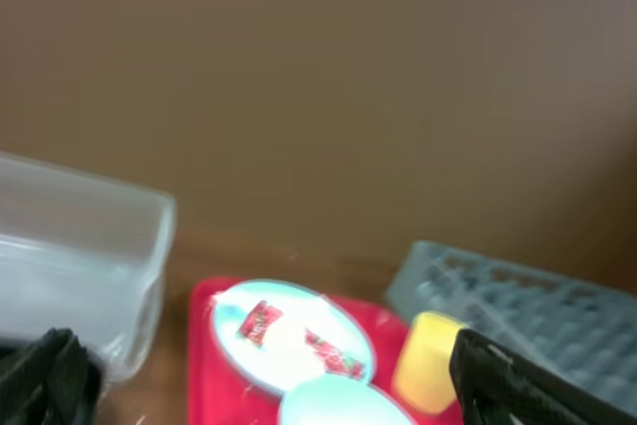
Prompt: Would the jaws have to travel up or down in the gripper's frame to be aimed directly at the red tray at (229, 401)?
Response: Down

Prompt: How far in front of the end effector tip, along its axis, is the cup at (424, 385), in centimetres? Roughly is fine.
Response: About 20 centimetres

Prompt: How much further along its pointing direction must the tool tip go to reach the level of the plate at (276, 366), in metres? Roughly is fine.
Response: About 0.20 metres

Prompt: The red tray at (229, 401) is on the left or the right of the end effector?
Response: Left

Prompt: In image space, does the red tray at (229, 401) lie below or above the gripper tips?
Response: Below

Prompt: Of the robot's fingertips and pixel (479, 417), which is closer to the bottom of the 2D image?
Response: Pixel (479, 417)

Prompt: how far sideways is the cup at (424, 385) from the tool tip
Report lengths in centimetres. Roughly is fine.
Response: Right 16 centimetres

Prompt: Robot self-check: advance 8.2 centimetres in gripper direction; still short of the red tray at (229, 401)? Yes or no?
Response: Yes

